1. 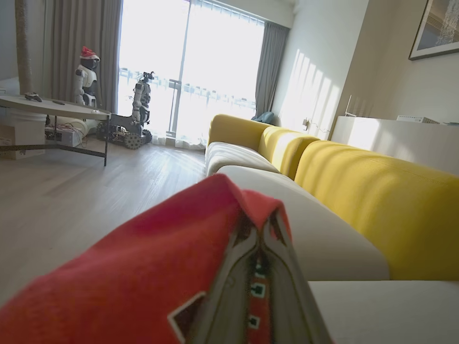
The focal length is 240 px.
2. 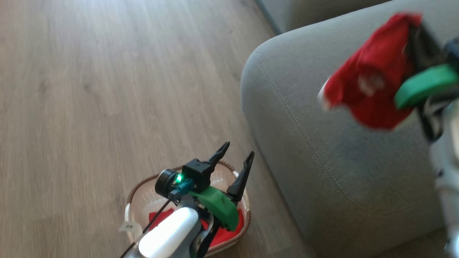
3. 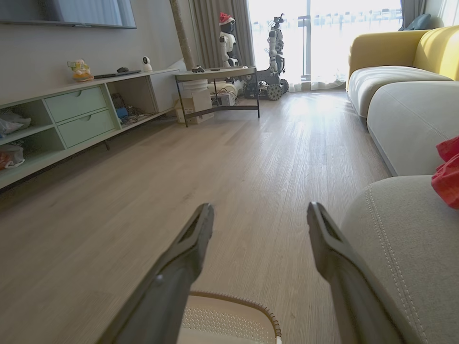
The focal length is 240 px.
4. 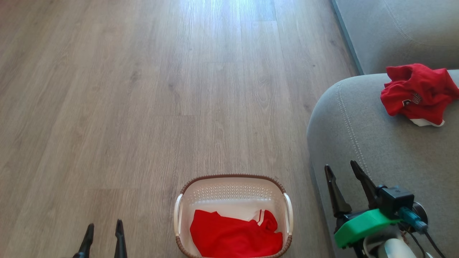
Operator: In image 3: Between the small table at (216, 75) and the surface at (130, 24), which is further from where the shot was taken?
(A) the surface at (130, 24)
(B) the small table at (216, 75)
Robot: (A)
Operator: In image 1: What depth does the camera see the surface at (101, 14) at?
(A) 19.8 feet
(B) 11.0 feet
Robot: (B)
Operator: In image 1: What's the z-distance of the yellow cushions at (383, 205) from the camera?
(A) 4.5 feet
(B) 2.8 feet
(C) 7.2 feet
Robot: (B)
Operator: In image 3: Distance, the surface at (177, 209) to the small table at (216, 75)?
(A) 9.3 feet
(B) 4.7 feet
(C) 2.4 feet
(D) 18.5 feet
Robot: (B)
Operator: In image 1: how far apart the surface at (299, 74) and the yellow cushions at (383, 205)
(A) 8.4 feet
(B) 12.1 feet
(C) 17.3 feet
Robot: (A)
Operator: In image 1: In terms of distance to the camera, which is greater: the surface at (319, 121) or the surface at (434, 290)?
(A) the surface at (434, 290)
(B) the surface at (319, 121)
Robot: (B)
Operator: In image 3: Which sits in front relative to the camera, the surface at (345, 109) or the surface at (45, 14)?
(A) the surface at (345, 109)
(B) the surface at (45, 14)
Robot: (B)
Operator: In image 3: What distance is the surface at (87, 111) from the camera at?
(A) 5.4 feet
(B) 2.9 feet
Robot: (A)
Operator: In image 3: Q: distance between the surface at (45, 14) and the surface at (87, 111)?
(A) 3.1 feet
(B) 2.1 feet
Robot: (A)
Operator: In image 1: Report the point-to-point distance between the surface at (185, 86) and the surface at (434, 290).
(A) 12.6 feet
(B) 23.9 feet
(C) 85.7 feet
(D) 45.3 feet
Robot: (A)
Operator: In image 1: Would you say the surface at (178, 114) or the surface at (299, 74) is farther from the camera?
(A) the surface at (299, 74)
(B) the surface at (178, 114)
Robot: (B)
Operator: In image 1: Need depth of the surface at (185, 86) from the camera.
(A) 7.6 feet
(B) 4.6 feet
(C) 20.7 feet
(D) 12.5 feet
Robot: (D)
